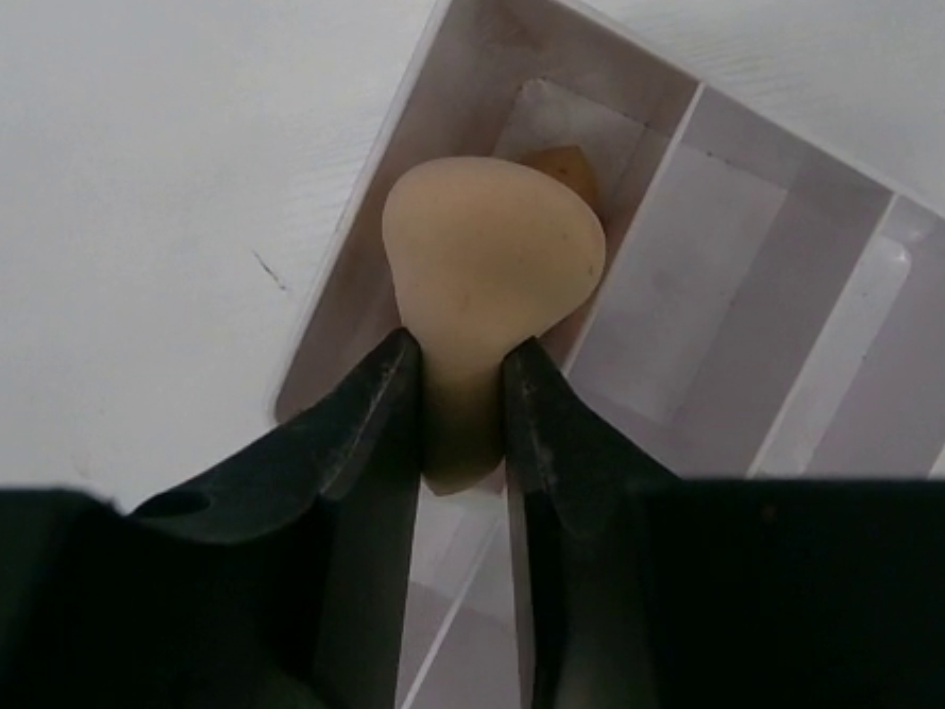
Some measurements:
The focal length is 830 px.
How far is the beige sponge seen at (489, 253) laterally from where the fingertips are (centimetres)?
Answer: Should be 0.4 centimeters to the right.
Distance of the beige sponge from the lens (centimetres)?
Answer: Looks like 12.9 centimeters.
